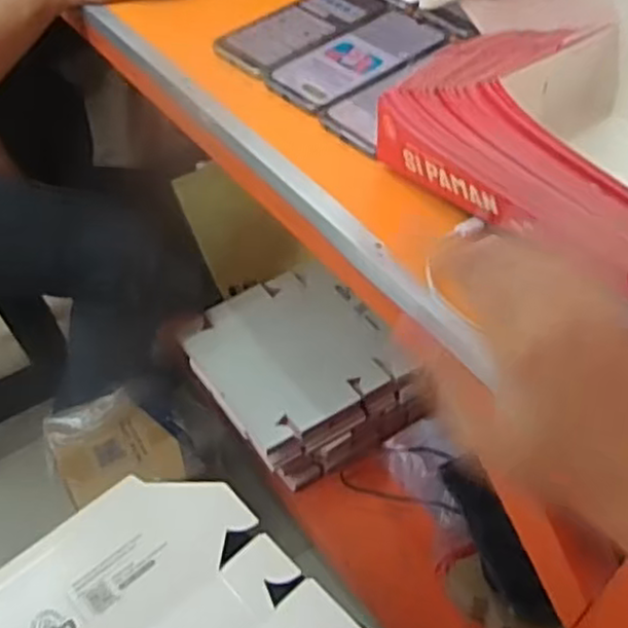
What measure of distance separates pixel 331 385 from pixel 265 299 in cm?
21.6

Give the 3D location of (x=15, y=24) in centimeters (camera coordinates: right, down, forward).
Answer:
(-31.9, -30.9, 79.5)

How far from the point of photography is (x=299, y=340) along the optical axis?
1.162m

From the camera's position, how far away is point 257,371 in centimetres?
113.7

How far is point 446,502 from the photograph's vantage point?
3.571ft

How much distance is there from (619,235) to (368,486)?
79.8 cm

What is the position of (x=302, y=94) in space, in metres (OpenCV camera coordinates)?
(-0.010, -0.192, 0.661)

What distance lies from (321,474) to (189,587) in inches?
21.62

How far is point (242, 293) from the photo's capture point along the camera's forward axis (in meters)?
1.297

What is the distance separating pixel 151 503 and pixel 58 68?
899 mm

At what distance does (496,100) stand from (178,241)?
85.9 cm

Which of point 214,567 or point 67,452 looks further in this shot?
point 67,452

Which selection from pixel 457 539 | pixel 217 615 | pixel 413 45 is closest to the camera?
pixel 217 615

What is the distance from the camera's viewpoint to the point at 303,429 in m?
1.083

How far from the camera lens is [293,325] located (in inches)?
46.75

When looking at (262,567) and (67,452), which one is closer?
(262,567)

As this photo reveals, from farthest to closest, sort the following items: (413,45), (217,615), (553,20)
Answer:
(413,45) > (217,615) > (553,20)

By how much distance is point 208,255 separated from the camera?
1.298m

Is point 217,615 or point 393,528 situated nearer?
point 217,615

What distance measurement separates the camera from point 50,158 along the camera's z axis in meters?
1.308

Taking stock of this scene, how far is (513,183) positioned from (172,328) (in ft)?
2.913

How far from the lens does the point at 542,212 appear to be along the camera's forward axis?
0.452 metres

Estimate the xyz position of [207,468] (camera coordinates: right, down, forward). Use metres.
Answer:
(-0.163, 0.236, 1.112)
